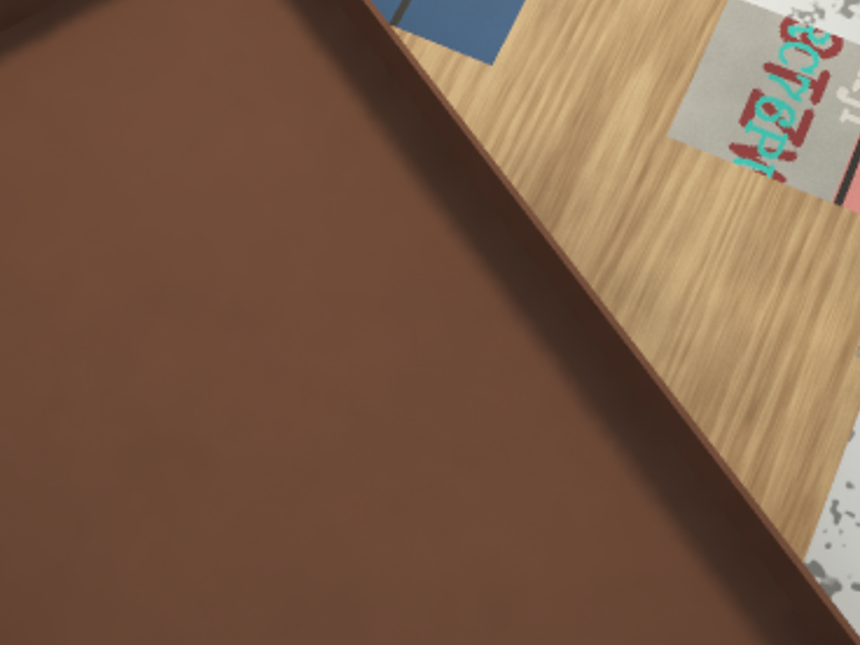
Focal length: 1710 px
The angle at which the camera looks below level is 69°.
